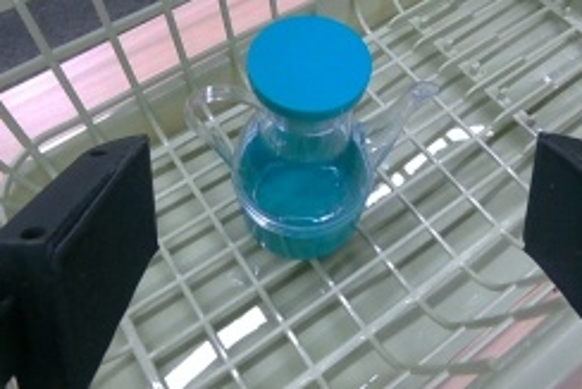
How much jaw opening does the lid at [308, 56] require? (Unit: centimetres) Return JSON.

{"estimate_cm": 4.1}

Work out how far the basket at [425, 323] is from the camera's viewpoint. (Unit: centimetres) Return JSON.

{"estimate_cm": 26.8}

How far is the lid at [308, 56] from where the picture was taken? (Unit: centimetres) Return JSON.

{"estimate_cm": 17.8}

